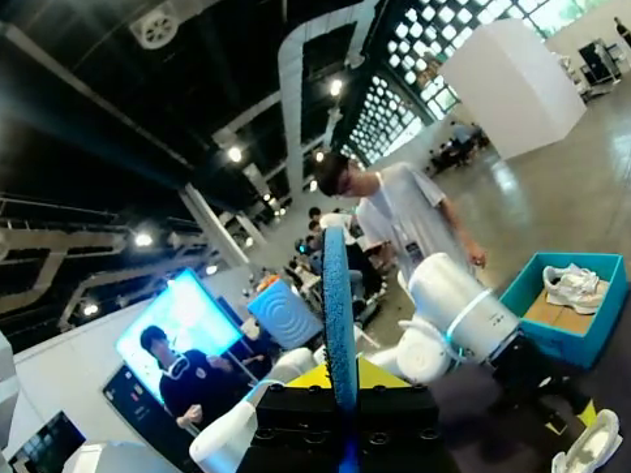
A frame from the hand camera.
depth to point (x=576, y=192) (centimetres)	208
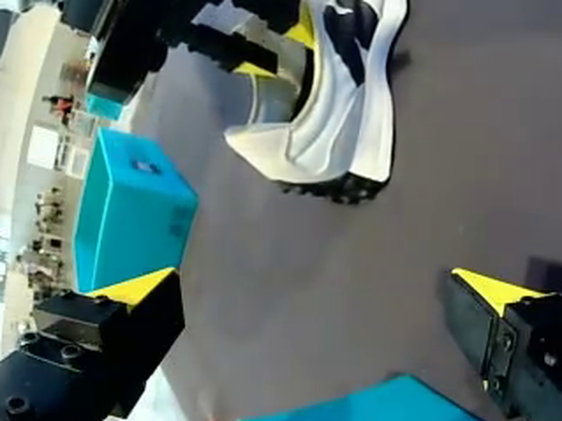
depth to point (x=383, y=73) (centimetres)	29
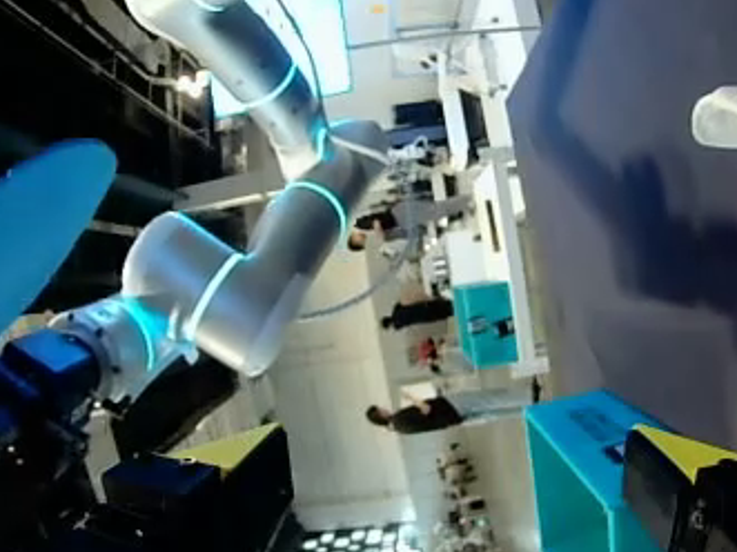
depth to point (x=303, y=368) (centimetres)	726
